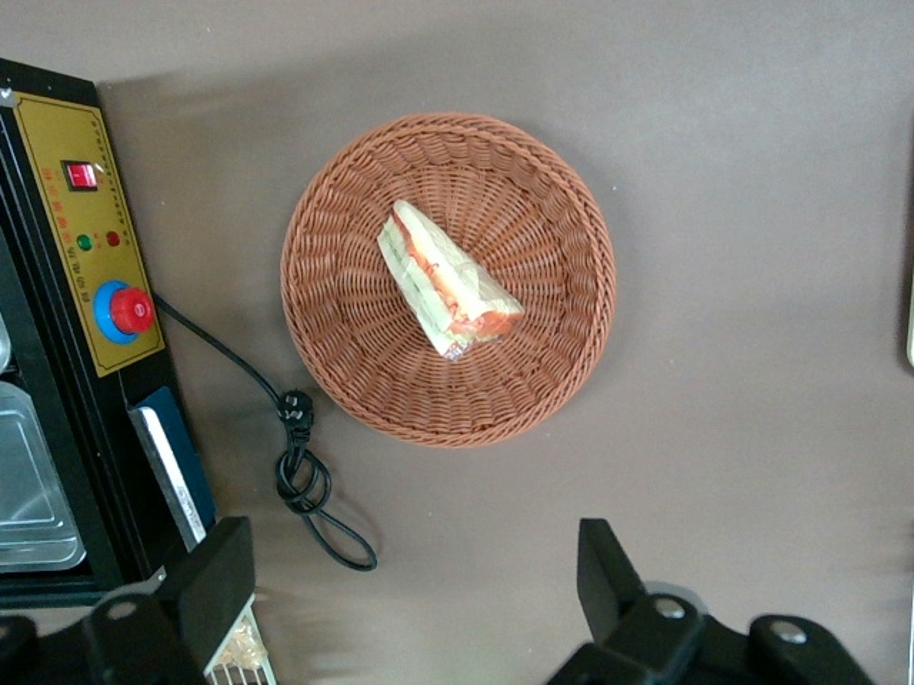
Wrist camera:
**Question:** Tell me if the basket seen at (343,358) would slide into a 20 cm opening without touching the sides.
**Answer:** No.

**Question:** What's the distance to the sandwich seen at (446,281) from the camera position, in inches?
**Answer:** 16.8

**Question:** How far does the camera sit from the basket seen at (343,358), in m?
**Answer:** 0.535

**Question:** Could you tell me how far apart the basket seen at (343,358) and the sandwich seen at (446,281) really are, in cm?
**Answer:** 16.0

